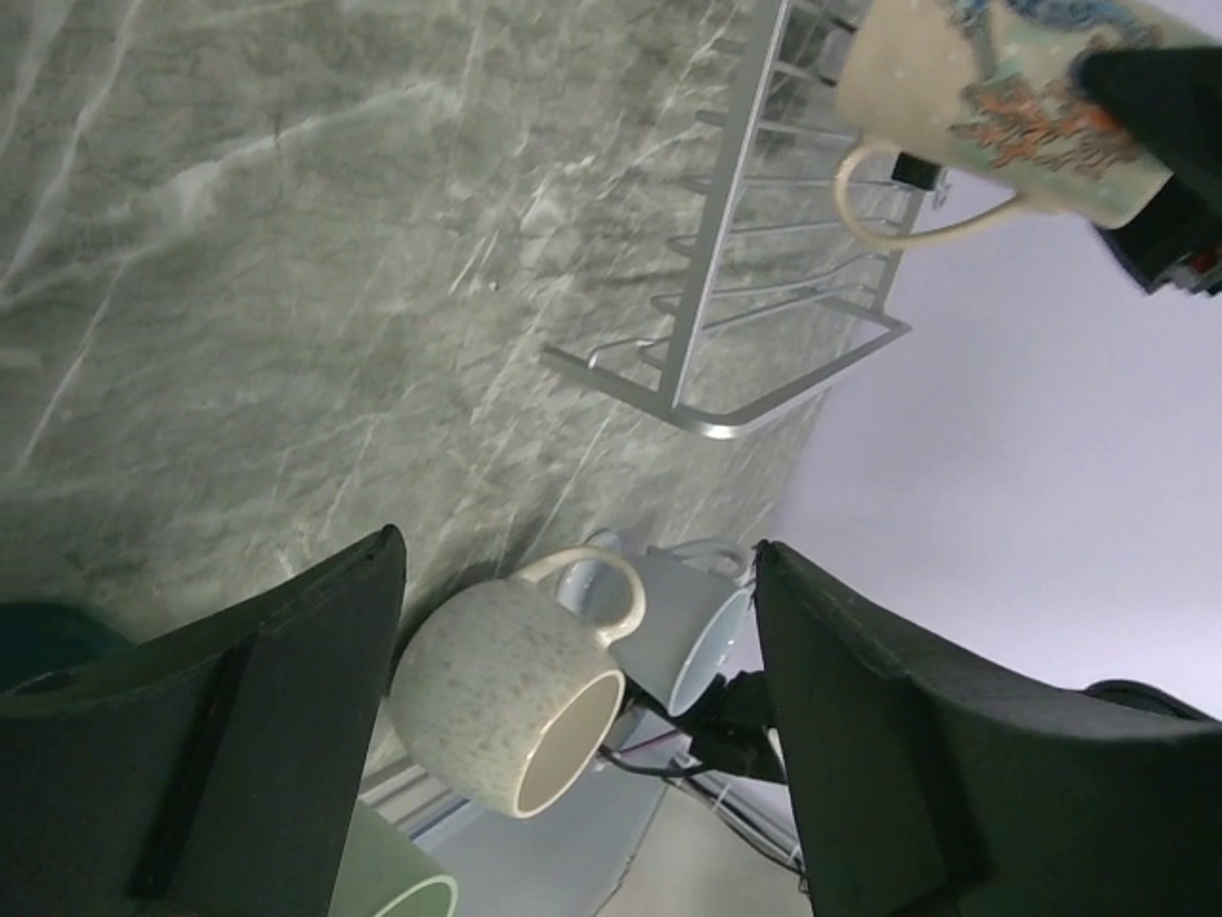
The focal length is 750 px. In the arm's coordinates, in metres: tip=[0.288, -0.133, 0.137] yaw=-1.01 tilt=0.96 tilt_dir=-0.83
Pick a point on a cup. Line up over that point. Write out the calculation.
Cup: at (506, 688)
Spot straight below the gripper: (212, 342)
Offset right in the picture ≈ 0.034 m
Offset up in the picture ≈ -0.163 m
Picture right, in the arm's axes = (cos(yaw), sin(yaw)) = (cos(-1.01), sin(-1.01)) = (0.532, -0.847)
Picture up, in the arm's axes = (-sin(yaw), cos(yaw)) = (0.847, 0.532)
Move = offset right × picture right + offset up × picture up = 0.034 × (0.532, -0.847) + (-0.163) × (0.847, 0.532) = (-0.120, -0.116) m
New position = tip + move = (0.288, -0.133) + (-0.120, -0.116) = (0.168, -0.249) m
Distance to move = √((-0.120)² + (-0.116)²) = 0.167 m
Lined up to begin with (within 0.02 m)? 0.167 ≥ 0.02, so no
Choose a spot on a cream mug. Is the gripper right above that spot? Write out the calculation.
Cream mug: at (961, 85)
Spot straight below the gripper: (212, 342)
Offset right in the picture ≈ 0.278 m
Offset up in the picture ≈ 0.026 m
Picture right, in the arm's axes = (cos(yaw), sin(yaw)) = (cos(-1.01), sin(-1.01)) = (0.532, -0.847)
Picture up, in the arm's axes = (-sin(yaw), cos(yaw)) = (0.847, 0.532)
Move = offset right × picture right + offset up × picture up = 0.278 × (0.532, -0.847) + 0.026 × (0.847, 0.532) = (0.170, -0.222) m
New position = tip + move = (0.288, -0.133) + (0.170, -0.222) = (0.458, -0.355) m
Distance to move = √(0.170² + (-0.222)²) = 0.280 m
Lined up (within 0.02 m)? 0.280 ≥ 0.02, so no
